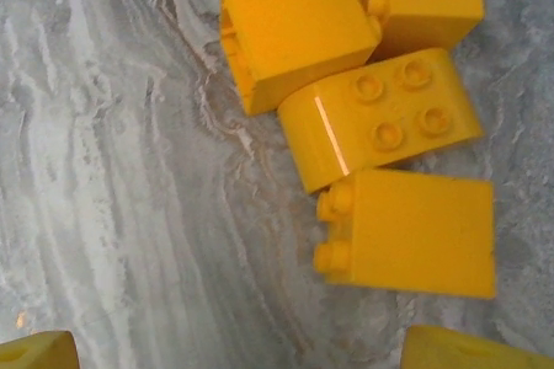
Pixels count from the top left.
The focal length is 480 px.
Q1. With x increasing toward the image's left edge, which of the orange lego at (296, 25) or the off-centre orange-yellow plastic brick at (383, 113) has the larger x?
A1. the orange lego

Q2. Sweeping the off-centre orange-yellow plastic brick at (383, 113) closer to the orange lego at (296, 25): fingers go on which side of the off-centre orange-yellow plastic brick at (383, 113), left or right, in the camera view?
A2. right

